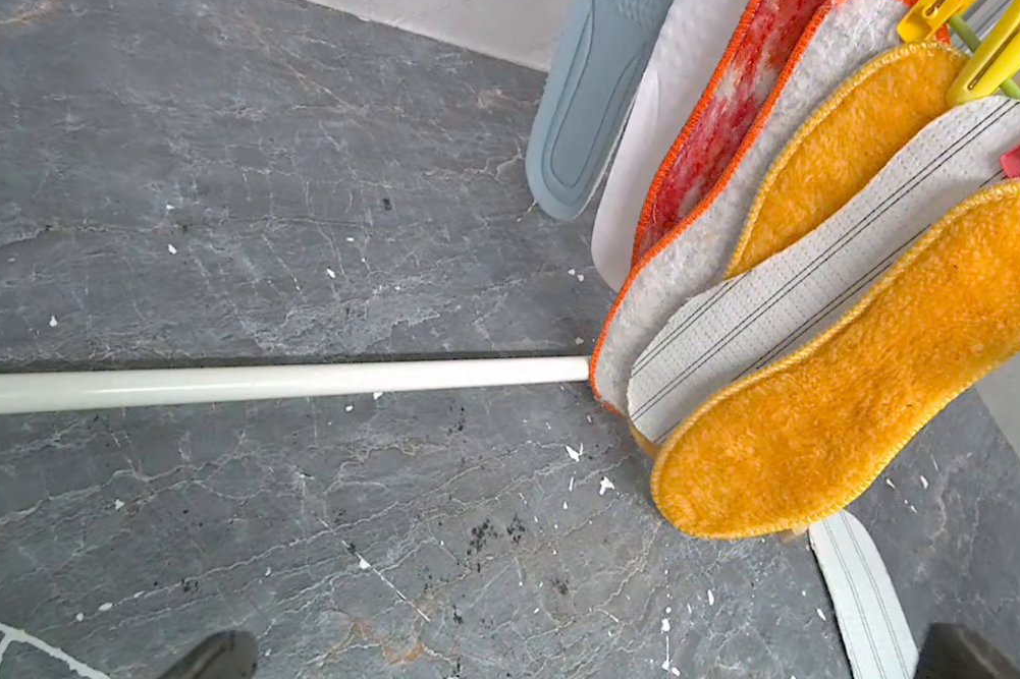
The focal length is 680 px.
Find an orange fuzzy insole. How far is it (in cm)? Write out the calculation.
Pixel: (888, 102)
Edge pixels: (805, 124), (863, 186)
Size in the image = sqrt((863 - 805)^2 + (186 - 124)^2) = 85 px
Actual size: about 3.5 cm
Depth = focal length * actual size / size in the image = 680 * 3.5 / 85 = 28.0 cm
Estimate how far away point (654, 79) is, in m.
0.368
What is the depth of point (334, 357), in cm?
33.6
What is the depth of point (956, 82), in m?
0.259
